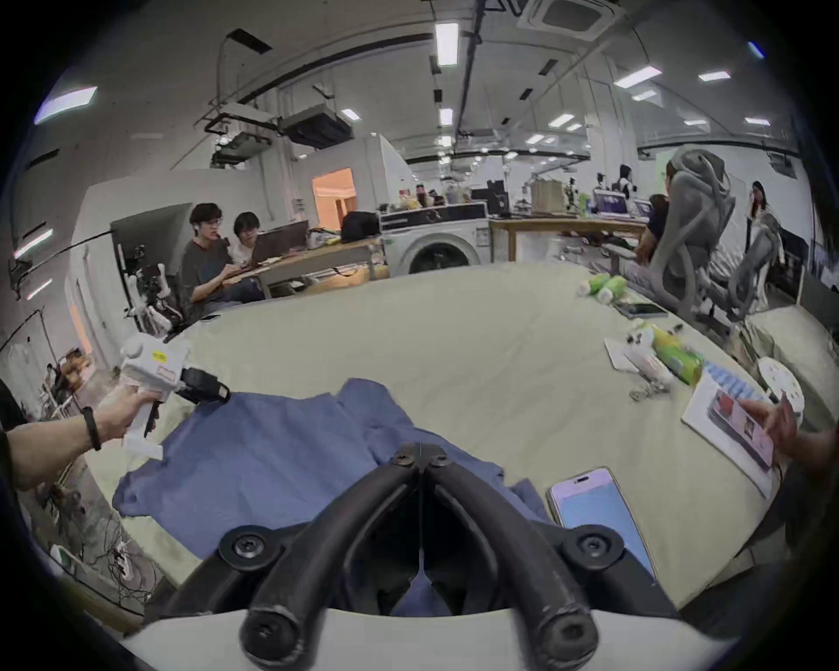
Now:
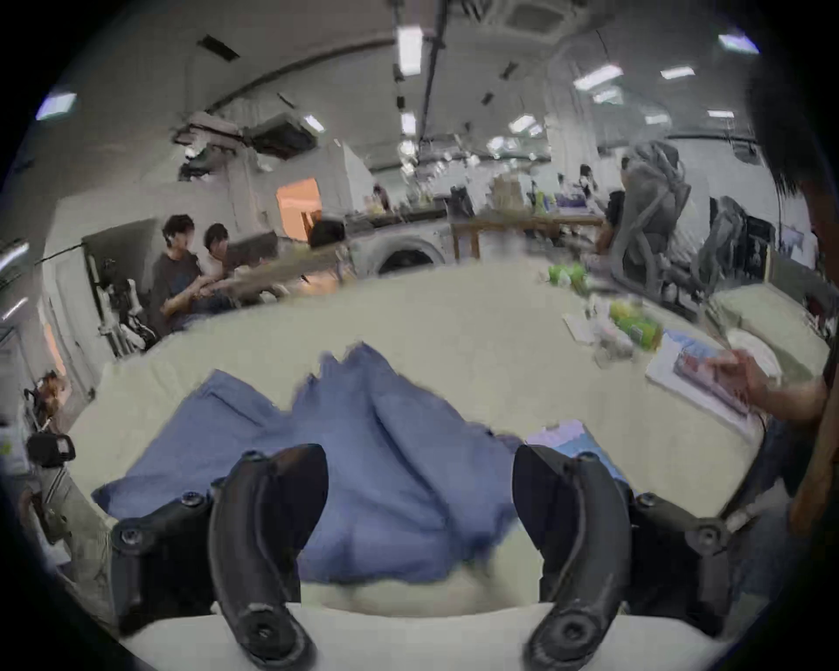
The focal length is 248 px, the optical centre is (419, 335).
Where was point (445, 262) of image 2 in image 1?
[480, 262]
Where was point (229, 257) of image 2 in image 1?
[259, 246]
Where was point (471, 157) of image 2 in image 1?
[509, 152]
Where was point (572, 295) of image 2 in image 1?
[613, 313]
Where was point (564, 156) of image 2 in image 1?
[604, 155]
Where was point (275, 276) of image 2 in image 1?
[305, 267]
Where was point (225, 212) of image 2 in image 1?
[259, 199]
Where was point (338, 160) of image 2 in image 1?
[374, 151]
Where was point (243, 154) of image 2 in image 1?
[277, 143]
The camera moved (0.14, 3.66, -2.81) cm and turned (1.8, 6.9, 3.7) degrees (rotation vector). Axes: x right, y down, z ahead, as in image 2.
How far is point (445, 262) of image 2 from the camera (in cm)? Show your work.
Same point in image 1: (480, 262)
Lens distortion: small
Corrected for the turn = (480, 262) rotated by (-1.8, -6.9, -3.7) degrees = (444, 269)
Shift in y = 269 − 262 = 7 px, too small to triangulate
Estimated depth ≈ 138.4 cm
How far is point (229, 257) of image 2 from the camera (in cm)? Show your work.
Same point in image 1: (259, 246)
Lens distortion: too large to triangulate
Estimated depth ≈ 108.4 cm
